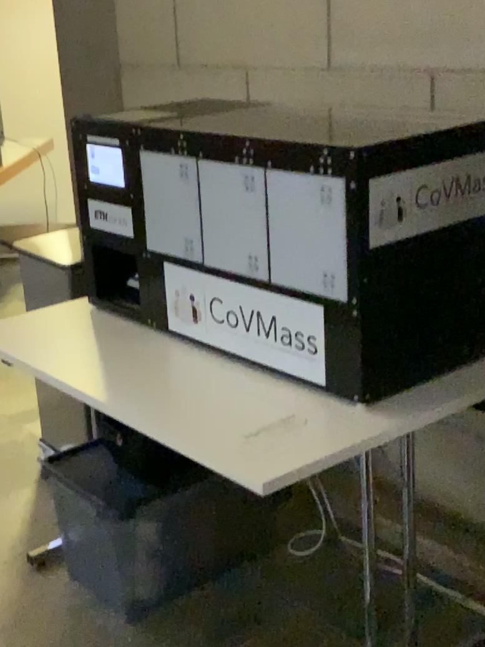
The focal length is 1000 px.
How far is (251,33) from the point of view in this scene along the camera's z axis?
3185 mm

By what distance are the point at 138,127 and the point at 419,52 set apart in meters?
0.85

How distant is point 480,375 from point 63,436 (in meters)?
1.36

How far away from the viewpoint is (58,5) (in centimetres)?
376

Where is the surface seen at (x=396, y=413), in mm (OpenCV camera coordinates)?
(300, 175, 1967)

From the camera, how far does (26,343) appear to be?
7.94 ft

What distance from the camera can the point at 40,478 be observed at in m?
2.74

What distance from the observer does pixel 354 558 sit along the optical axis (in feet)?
9.06

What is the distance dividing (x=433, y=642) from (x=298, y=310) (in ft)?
3.03

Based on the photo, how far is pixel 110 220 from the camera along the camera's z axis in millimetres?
2550

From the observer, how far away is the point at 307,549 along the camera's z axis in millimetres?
2840

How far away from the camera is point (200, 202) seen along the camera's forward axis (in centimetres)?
224

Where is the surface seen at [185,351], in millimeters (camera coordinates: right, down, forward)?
(-133, 67, 2320)

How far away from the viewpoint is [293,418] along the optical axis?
6.35 ft

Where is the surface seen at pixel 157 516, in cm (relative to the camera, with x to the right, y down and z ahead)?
(-22, 49, 253)
